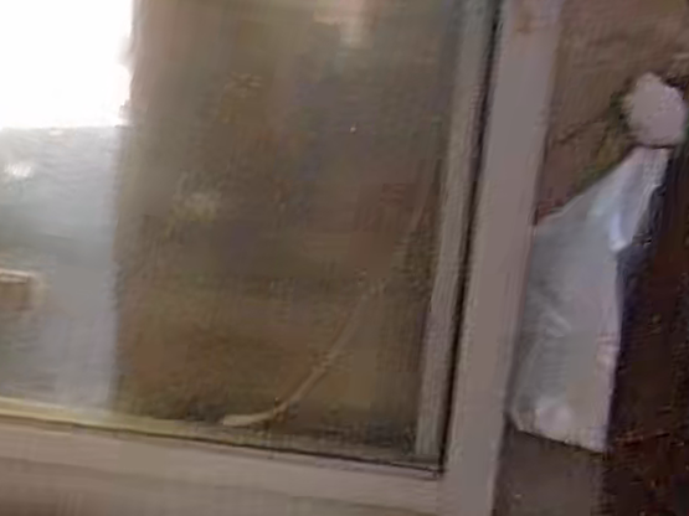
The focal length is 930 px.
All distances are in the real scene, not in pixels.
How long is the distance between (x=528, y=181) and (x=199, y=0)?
148.9cm

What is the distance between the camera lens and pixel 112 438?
1043 millimetres

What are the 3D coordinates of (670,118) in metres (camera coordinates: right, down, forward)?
(0.304, -0.130, 0.859)

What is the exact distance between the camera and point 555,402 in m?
0.973

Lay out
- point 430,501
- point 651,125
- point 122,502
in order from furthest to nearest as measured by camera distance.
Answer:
point 122,502 > point 430,501 > point 651,125

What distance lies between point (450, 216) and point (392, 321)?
0.442ft

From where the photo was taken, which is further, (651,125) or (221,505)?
(221,505)

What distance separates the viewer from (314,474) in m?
1.021

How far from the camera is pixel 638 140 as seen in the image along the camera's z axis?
2.883ft

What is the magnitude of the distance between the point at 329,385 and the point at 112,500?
0.285 metres

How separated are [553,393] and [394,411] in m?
0.168

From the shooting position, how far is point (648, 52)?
869mm

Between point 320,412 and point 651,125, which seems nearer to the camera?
point 651,125

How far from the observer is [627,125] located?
886 millimetres

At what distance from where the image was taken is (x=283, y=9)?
221.8 centimetres

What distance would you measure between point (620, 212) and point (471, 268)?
0.503 feet

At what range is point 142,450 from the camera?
3.459 feet

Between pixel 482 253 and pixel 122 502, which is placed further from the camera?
pixel 122 502

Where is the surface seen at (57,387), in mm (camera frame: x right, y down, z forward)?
(-305, 138, 999)

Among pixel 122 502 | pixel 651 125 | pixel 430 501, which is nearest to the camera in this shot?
pixel 651 125

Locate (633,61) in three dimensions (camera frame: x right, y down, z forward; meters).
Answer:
(0.274, -0.187, 0.876)

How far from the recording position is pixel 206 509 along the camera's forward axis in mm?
1055

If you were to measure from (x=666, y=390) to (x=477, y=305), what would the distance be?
23.2 centimetres
